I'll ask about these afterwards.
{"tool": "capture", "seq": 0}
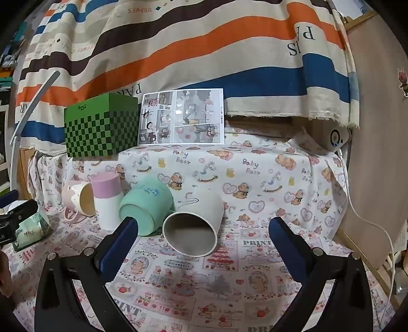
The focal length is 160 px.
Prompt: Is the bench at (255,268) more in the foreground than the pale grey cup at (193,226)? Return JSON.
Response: {"result": true}

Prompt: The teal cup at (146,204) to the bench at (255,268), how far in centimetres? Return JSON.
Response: {"result_cm": 20.0}

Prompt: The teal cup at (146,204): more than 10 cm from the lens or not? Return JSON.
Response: {"result": true}

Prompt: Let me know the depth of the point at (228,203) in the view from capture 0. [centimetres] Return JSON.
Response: {"result_cm": 31.6}

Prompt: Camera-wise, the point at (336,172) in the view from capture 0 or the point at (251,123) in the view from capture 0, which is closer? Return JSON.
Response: {"result": "point at (336,172) in the view from capture 0"}

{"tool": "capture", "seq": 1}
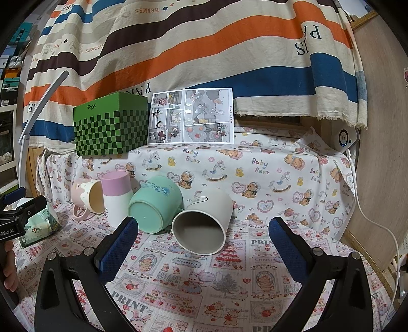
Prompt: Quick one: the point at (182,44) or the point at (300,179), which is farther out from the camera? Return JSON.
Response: {"result": "point at (182,44)"}

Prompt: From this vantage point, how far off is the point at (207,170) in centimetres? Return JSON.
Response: {"result_cm": 30.0}

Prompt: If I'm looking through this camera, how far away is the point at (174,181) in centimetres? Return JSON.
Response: {"result_cm": 31.9}

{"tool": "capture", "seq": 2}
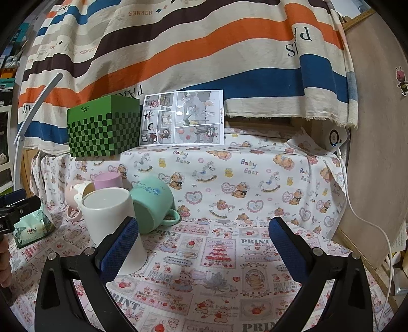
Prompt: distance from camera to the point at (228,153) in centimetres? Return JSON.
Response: {"result_cm": 29.4}

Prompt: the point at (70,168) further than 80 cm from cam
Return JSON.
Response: {"result": false}

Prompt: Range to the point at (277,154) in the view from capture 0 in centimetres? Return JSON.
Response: {"result_cm": 28.3}

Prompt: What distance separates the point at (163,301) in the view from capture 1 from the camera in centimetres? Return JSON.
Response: {"result_cm": 13.7}

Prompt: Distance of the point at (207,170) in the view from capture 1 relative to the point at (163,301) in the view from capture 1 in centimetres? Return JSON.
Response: {"result_cm": 23.5}

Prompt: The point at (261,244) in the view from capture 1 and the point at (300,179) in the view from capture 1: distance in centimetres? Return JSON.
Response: {"result_cm": 15.0}

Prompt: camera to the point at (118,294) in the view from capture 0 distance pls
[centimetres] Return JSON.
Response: {"result_cm": 13.4}

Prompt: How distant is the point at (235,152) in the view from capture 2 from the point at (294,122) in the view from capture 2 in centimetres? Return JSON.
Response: {"result_cm": 25.3}

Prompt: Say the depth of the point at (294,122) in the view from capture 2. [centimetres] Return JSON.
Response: {"result_cm": 39.0}

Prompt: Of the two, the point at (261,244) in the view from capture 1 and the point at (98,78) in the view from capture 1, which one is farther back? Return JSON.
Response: {"result": "point at (98,78) in the view from capture 1"}

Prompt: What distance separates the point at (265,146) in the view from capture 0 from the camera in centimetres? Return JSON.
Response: {"result_cm": 36.0}

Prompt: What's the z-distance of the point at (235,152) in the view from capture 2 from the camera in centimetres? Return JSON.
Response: {"result_cm": 29.3}

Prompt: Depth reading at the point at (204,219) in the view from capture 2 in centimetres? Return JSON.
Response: {"result_cm": 33.6}

